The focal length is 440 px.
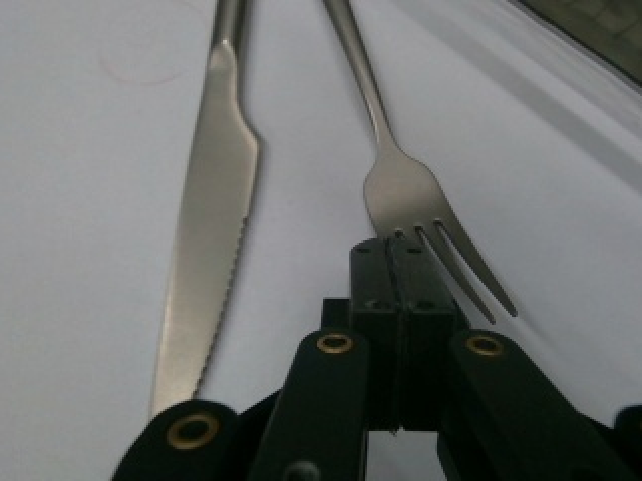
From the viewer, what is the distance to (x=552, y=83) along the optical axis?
138 millimetres

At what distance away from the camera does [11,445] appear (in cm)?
11.4

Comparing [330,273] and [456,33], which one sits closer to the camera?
[330,273]

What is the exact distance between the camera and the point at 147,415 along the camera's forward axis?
0.114 m

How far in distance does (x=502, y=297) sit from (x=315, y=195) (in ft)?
0.198

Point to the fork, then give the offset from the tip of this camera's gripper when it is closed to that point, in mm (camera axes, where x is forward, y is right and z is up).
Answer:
(406,189), offset (17, 11, 22)

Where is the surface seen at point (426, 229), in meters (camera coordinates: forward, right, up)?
(0.109, 0.027, 0.003)

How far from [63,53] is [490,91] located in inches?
5.88

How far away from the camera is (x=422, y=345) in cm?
7.4

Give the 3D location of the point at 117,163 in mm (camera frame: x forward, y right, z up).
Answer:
(141, -64, 25)

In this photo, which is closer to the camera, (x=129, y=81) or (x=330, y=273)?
(x=330, y=273)

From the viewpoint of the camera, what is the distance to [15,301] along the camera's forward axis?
0.419 feet

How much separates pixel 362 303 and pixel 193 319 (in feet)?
0.203

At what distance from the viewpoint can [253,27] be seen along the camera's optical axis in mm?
156

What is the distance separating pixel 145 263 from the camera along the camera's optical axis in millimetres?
128

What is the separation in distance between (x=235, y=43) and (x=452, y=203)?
9.3 centimetres

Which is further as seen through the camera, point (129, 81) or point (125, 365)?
point (129, 81)

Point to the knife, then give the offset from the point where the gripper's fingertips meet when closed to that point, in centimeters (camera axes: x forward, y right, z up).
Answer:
(205,219), offset (1.9, -4.8, 1.3)

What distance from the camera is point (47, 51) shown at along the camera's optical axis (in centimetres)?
16.0
